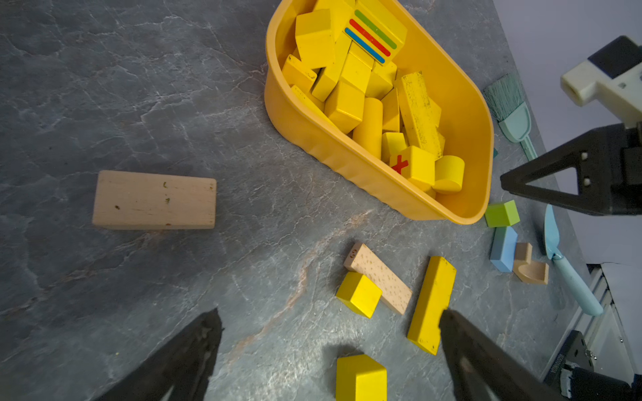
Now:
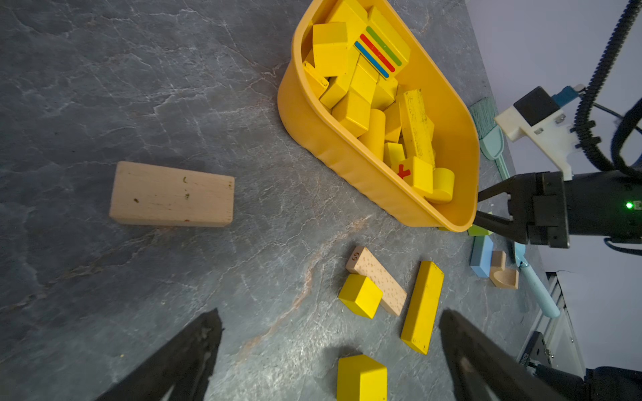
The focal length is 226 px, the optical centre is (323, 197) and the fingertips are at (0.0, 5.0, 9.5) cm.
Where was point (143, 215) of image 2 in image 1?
[125, 221]
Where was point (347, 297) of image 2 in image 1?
[343, 296]
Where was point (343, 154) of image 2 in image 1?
[332, 149]
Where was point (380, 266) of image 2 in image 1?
[380, 263]
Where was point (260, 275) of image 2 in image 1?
[251, 275]
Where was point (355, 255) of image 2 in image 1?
[353, 253]
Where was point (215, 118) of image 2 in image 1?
[202, 121]
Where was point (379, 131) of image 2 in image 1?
[375, 120]
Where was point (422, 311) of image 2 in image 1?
[430, 309]
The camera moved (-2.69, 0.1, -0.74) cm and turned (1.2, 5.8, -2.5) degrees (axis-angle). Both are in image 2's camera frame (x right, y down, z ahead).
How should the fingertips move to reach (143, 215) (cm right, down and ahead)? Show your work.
Same point in image 1: (125, 221)
Lens distortion: small
With the camera's turn undone = (125, 221) rotated by (-1.2, -5.8, 2.5) degrees = (79, 218)
Parallax in x = 79 - 143 = -64 px
Pixels from centre = 79 - 323 = -244 px
Depth = (focal length * move right - pixels from centre * move ahead) / parallax = (226 * (-2.69) - (-244) * (-0.74)) / (-64) = (-607.94 - 180.56) / (-64) = -788.5 / (-64) = 12.3 cm
Right of the camera = (x - centre x) * depth / focal length = (143 - 323) * 12.3 / 226 = -9.8 cm
Down from the camera = (y - centre y) * depth / focal length = (215 - 197) * 12.3 / 226 = 1.0 cm
From the fingertips = (right, down, depth) - fingertips = (-9.8, 1.0, 12.3) - (0.0, 5.0, 9.5) = (-9.8, -4.0, 2.8) cm
Would closing now pinch that exact spot? no
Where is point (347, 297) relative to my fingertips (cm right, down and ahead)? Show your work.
Same point in image 1: (343, 296)
Lens distortion: small
With the camera's turn undone = (343, 296) rotated by (-1.2, -5.8, 2.5) degrees = (316, 302)
Parallax in x = 316 - 347 = -31 px
Pixels from centre = 316 - 323 = -7 px
Depth = (focal length * move right - pixels from centre * move ahead) / parallax = (226 * (-2.69) - (-7) * (-0.74)) / (-31) = (-607.94 - 5.18) / (-31) = -613.12 / (-31) = 19.8 cm
Right of the camera ~ 2.0 cm
Down from the camera ~ 8.2 cm
From the fingertips = (right, down, depth) - fingertips = (2.0, 8.2, 19.8) - (0.0, 5.0, 9.5) = (2.0, 3.2, 10.3) cm
Would closing now pinch that exact spot? no
